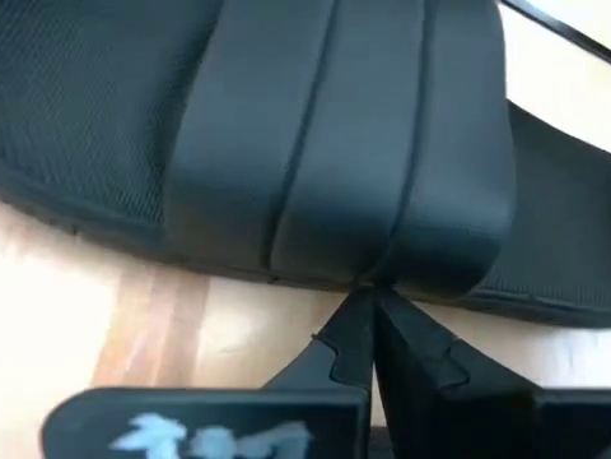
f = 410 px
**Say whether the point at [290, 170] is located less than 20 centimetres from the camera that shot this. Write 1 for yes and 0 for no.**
1

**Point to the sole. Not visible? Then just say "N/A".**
[365, 276]

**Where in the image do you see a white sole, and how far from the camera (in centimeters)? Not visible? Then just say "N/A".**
N/A

